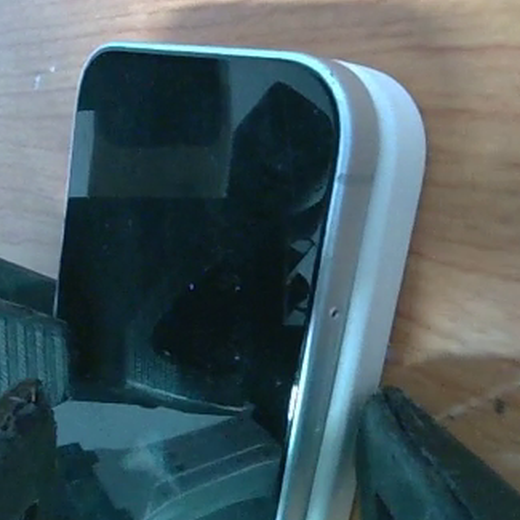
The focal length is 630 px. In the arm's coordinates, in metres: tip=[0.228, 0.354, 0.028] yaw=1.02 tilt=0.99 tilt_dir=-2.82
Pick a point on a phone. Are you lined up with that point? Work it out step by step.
Phone: at (245, 181)
Going straight down, the gripper lands at: (213, 408)
Gap right in the picture ≈ 0.010 m
Gap up in the picture ≈ 0.034 m
Picture right, in the arm's axes = (cos(yaw), sin(yaw)) = (cos(1.02), sin(1.02)) = (0.523, 0.852)
Picture up, in the arm's axes = (-sin(yaw), cos(yaw)) = (-0.852, 0.523)
Move = gap right × picture right + gap up × picture up = 0.010 × (0.523, 0.852) + 0.034 × (-0.852, 0.523) = (-0.024, 0.026) m
Target = tip + move = (0.228, 0.354) + (-0.024, 0.026) = (0.204, 0.380) m
Length of the move = √((-0.024)² + 0.026²) = 0.035 m
Lined up (within 0.02 m)? 0.035 ≥ 0.02, so no
